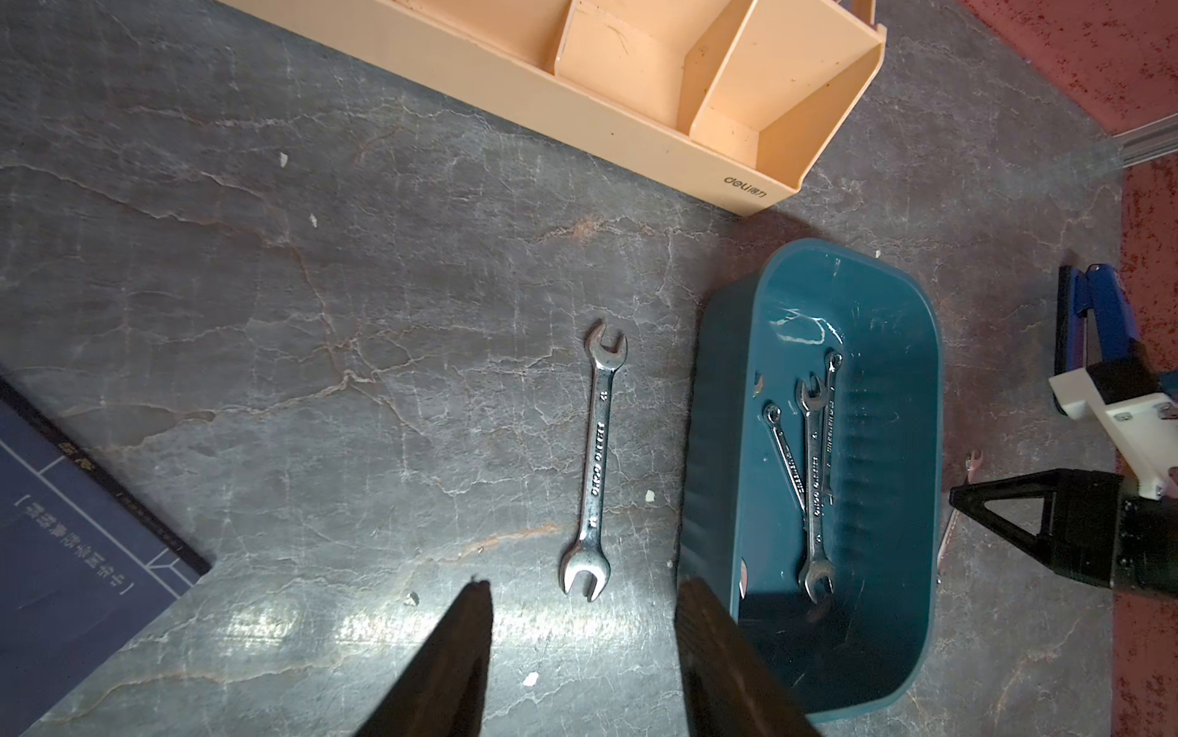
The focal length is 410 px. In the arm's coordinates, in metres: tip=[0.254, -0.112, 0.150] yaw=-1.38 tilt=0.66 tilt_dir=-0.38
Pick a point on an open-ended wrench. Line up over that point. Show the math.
Open-ended wrench: pixel (599, 459)
Where the gripper would land: (486, 484)
Gap right in the picture: about 0.065 m
Gap up in the picture: about 0.009 m
Picture right, in the arm's axes = (cos(yaw), sin(yaw)) = (cos(-1.38), sin(-1.38)) = (0.190, -0.982)
Picture up, in the arm's axes = (-sin(yaw), cos(yaw)) = (0.982, 0.190)
Move = gap right * picture right + gap up * picture up = 0.065 * (0.190, -0.982) + 0.009 * (0.982, 0.190) = (0.021, -0.062) m
New position = tip + move = (0.254, -0.112) + (0.021, -0.062) = (0.275, -0.174) m
Distance to move = sqrt(0.021^2 + (-0.062)^2) = 0.065 m
Lined up already (within 0.02 m)? 0.065 >= 0.02, so no
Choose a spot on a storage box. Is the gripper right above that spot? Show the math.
Storage box: pixel (701, 415)
Where the gripper would land: (486, 484)
Gap right in the picture: about 0.125 m
Gap up in the picture: about 0.033 m
Picture right, in the arm's axes = (cos(yaw), sin(yaw)) = (cos(-1.38), sin(-1.38)) = (0.190, -0.982)
Picture up, in the arm's axes = (-sin(yaw), cos(yaw)) = (0.982, 0.190)
Move = gap right * picture right + gap up * picture up = 0.125 * (0.190, -0.982) + 0.033 * (0.982, 0.190) = (0.056, -0.116) m
New position = tip + move = (0.254, -0.112) + (0.056, -0.116) = (0.310, -0.228) m
Distance to move = sqrt(0.056^2 + (-0.116)^2) = 0.129 m
Lined up (within 0.02 m)? 0.129 >= 0.02, so no
